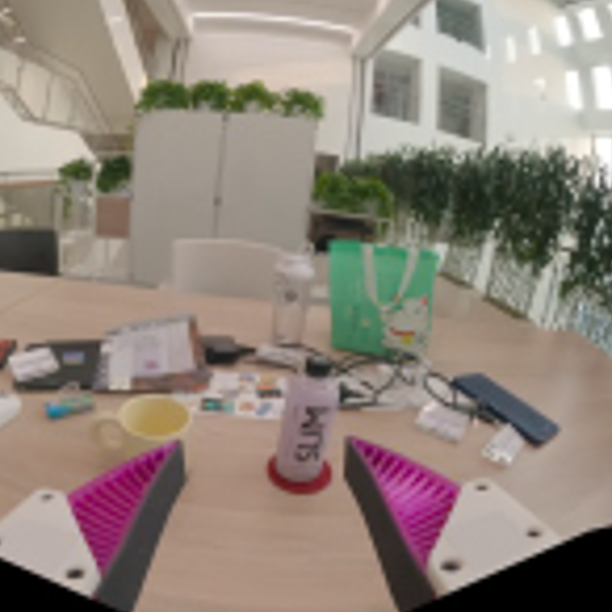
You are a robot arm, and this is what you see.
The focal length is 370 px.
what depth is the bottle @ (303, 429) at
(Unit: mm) 417
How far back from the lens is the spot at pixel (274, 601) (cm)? 26.4
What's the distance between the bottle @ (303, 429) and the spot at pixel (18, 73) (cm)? 560.9
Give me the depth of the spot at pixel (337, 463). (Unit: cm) 49.3
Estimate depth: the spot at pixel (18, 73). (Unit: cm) 292.3
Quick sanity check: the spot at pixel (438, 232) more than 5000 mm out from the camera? no
